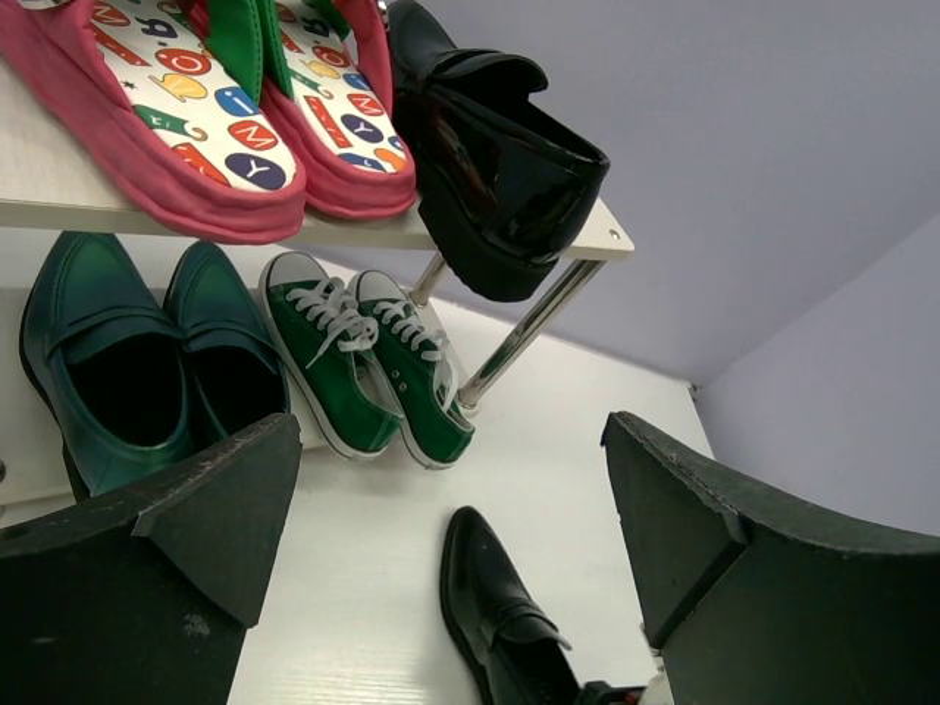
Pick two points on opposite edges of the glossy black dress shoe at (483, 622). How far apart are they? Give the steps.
Real size ≈ 9.0 cm
Edges: (453, 637), (531, 599)
Size in the image = √((531 - 453)² + (637 - 599)²) = 87 px
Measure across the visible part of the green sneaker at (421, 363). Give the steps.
Real size ≈ 6.7 cm
Edges: (389, 375), (445, 355)
Size in the image = √((445 - 389)² + (375 - 355)²) = 59 px
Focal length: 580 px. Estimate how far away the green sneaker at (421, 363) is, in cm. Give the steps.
Depth = focal length × real size / size in the image = 580 × 6.7 / 59 = 65.9 cm
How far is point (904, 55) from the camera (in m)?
0.647
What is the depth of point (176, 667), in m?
0.090
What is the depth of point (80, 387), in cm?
40.5
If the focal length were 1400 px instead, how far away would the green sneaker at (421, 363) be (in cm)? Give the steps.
Depth = focal length × real size / size in the image = 1400 × 6.7 / 59 = 159.0 cm
